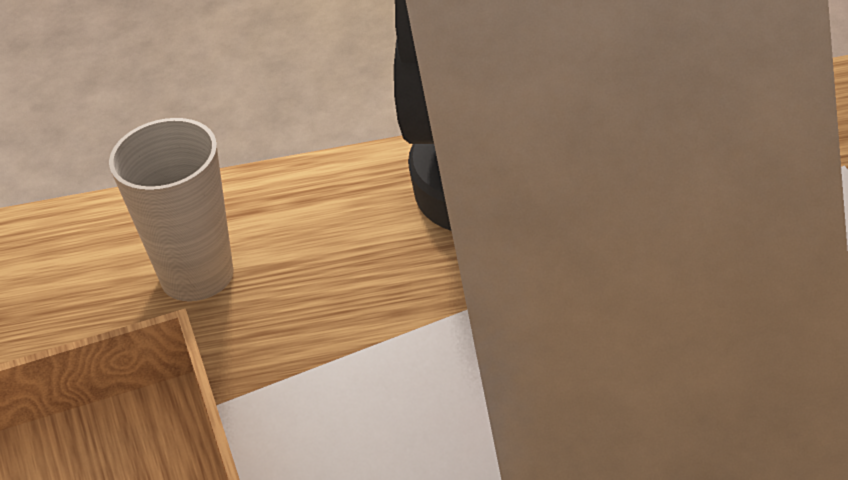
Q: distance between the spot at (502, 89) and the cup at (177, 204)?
0.48 m
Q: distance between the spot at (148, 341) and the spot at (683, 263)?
0.47 m
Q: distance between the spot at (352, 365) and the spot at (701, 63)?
0.51 m
